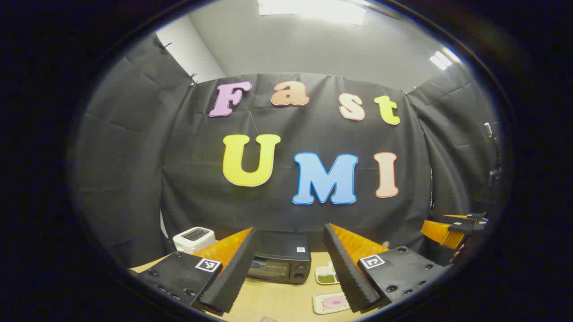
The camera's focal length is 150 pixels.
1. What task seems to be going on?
A gripper is facing a tabletop with an appliance on it, perhaps about to handle something there.
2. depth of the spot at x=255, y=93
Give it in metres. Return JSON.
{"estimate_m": 0.838}
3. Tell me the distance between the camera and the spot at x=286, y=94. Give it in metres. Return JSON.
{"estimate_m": 0.824}
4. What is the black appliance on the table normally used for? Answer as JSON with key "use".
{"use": "heating or baking food"}
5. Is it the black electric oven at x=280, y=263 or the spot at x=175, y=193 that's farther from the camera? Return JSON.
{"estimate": "spot at x=175, y=193"}
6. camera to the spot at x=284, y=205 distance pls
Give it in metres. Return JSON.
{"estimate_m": 0.732}
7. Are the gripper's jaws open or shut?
The gripper's jaws are open.
